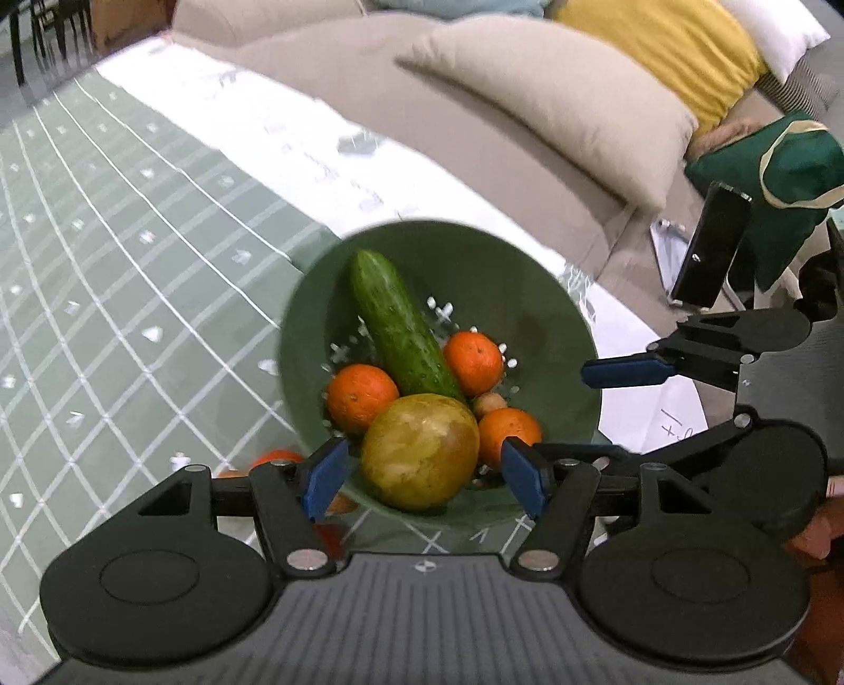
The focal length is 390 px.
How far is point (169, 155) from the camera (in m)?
0.33
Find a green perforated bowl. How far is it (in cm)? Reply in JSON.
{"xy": [506, 274], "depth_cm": 27.6}
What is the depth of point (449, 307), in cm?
31.4
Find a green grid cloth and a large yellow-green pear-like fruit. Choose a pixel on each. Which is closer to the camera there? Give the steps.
Green grid cloth: at (105, 295), depth ~ 25.5 cm
Large yellow-green pear-like fruit: at (422, 453), depth ~ 18.7 cm
Compare the depths: 18.7 < 25.5
Answer: large yellow-green pear-like fruit
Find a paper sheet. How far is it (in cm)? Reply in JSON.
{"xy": [675, 417], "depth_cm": 33.4}
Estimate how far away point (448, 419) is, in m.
0.20
